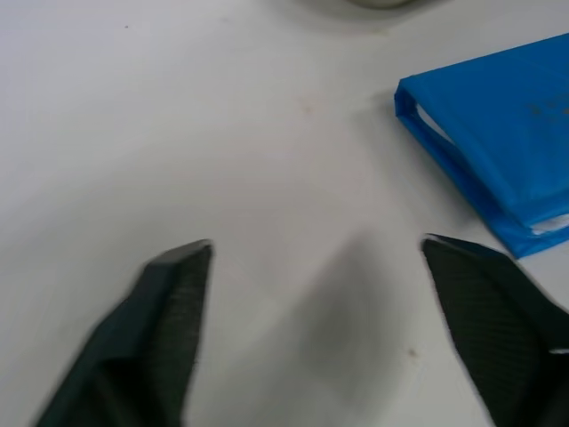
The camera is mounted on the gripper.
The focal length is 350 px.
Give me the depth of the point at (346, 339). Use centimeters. 11.5 centimeters
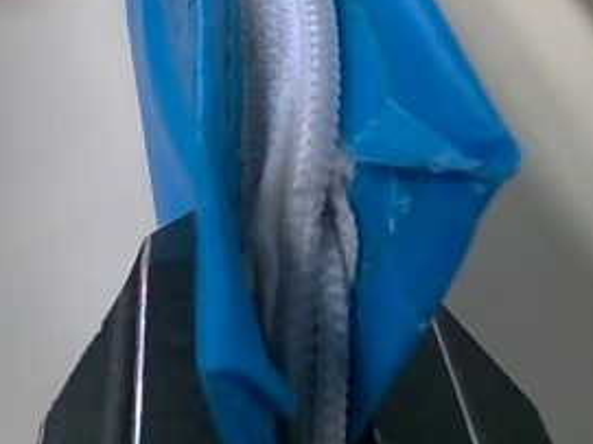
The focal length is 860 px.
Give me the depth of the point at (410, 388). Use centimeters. 7.0 centimeters
